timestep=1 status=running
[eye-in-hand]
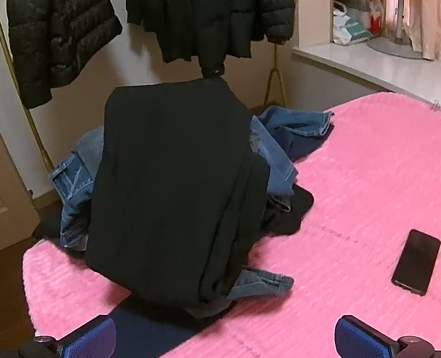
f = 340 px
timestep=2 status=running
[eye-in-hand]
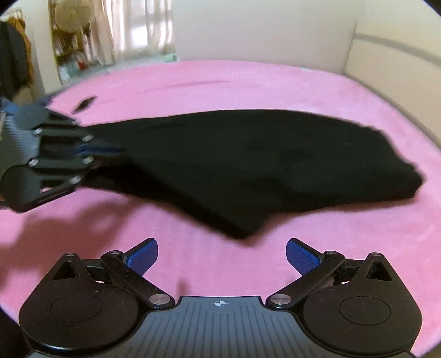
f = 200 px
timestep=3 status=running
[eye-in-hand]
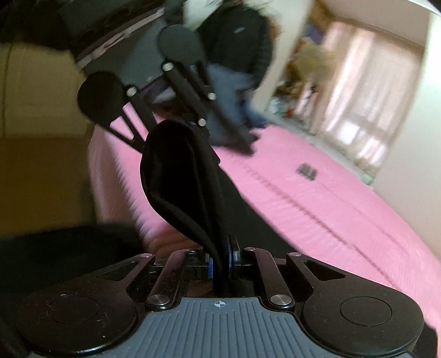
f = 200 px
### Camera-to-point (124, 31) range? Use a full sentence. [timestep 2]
The z-distance from the camera to point (124, 31) is 61.2 inches.

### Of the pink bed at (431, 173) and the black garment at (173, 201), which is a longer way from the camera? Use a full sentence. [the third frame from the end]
Of the pink bed at (431, 173) and the black garment at (173, 201), the more distant from the viewpoint is the pink bed.

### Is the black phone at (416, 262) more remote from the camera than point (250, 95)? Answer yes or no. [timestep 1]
no

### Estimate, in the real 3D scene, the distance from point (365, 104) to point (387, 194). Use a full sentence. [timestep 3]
The Euclidean distance from point (365, 104) to point (387, 194) measures 50.0 inches.

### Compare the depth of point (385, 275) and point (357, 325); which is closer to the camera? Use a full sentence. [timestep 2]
Looking at point (385, 275) and point (357, 325), what sits nearer the lens is point (357, 325).

